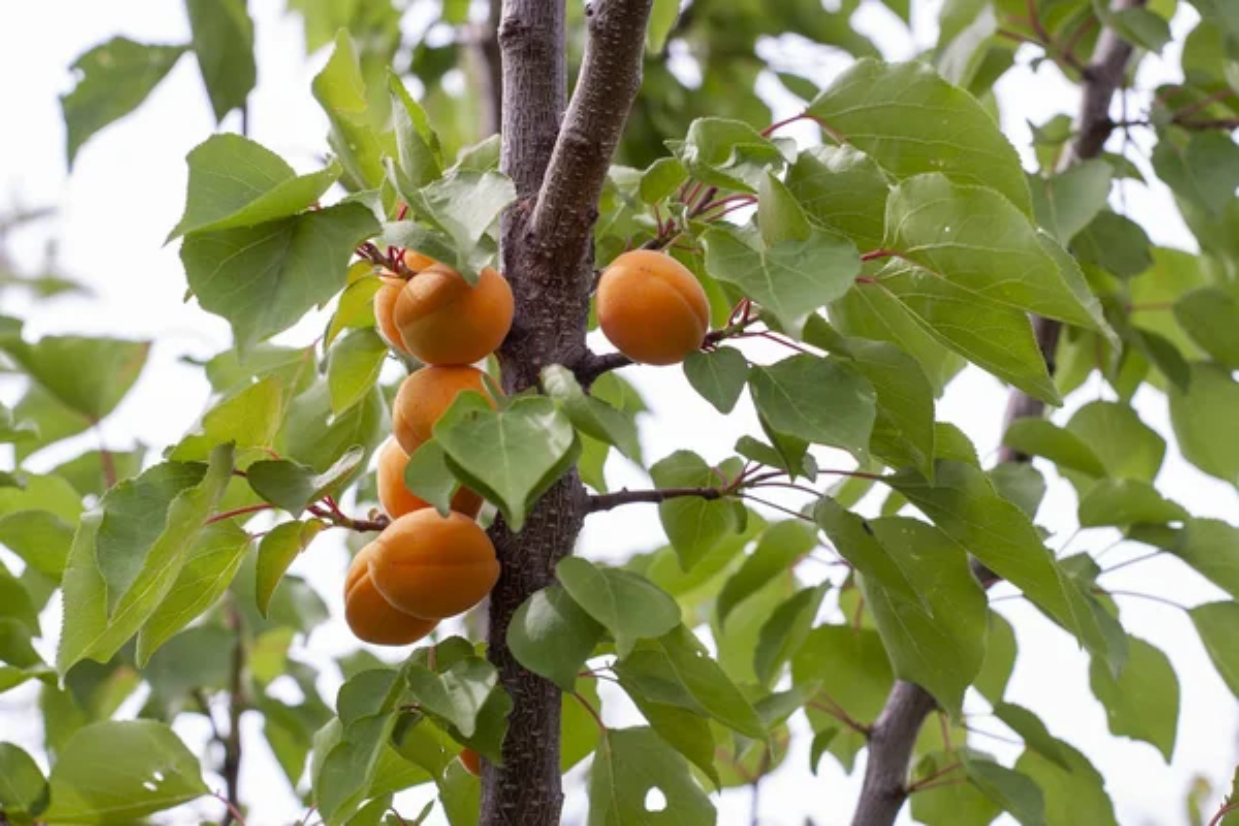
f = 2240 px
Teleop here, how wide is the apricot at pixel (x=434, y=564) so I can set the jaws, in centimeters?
4.4 centimetres

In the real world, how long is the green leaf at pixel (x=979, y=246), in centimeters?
8.3 centimetres

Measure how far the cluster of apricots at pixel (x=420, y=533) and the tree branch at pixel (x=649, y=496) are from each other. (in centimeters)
12.1 centimetres

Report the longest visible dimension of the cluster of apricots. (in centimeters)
13.0 centimetres

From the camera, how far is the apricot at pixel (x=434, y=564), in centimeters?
76.8 centimetres

